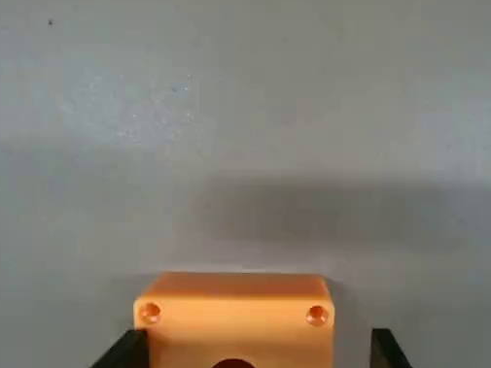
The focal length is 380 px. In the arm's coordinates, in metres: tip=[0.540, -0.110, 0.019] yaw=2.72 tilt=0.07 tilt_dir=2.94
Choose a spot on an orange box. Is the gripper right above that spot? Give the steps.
Orange box: pixel (240, 342)
Going straight down, the gripper lands at: (262, 334)
Offset right in the image ≈ -0.008 m
Offset up in the image ≈ 0.002 m
Image right, in the arm's axes = (cos(yaw), sin(yaw)) = (cos(2.72), sin(2.72)) = (-0.912, 0.409)
Image up, in the arm's axes = (-sin(yaw), cos(yaw)) = (-0.409, -0.912)
Move = offset right · image right + offset up · image up = -0.008 · (-0.912, 0.409) + 0.002 · (-0.409, -0.912) = (0.006, -0.005) m
Goal = tip + move = (0.540, -0.110) + (0.006, -0.005) = (0.546, -0.115) m
Distance to move = √(0.006² + (-0.005)²) = 0.008 m
Lined up (within 0.02 m)? 0.008 < 0.02, so yes
